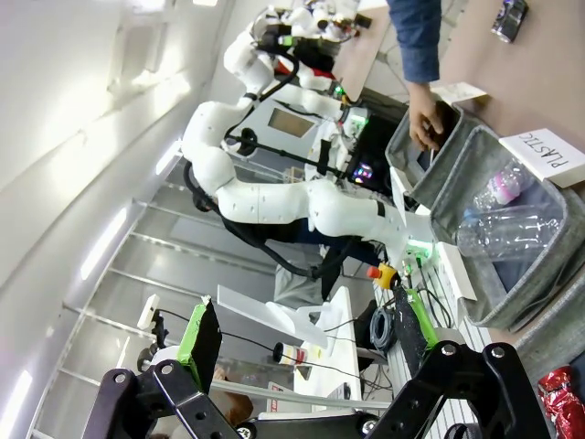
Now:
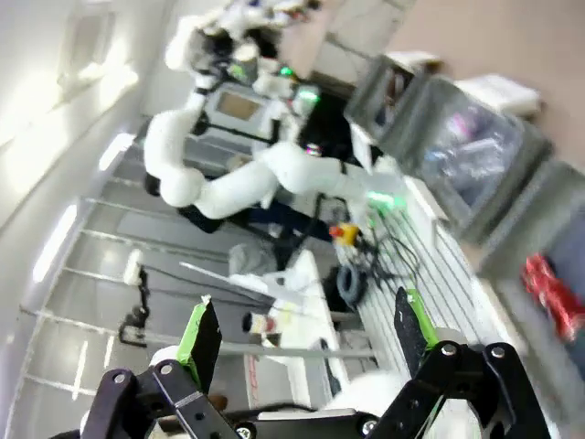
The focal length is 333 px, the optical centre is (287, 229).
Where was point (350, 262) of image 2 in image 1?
[384, 308]
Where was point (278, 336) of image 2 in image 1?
[308, 368]
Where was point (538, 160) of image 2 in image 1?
[584, 245]
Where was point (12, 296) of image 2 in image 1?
[55, 294]
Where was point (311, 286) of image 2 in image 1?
[342, 327]
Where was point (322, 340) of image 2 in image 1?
[345, 386]
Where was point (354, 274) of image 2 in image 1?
[386, 321]
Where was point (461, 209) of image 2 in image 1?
[493, 286]
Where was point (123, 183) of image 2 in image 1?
[177, 189]
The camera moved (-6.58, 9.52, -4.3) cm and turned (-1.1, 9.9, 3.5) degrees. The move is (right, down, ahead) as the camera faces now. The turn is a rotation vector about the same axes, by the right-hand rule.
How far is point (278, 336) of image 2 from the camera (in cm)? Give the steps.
In image 1: (308, 368)
Lens distortion: too large to triangulate
Depth ≈ 137.1 cm
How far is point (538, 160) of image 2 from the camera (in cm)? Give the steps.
In image 1: (584, 245)
Lens distortion: too large to triangulate
Depth ≈ 38.9 cm
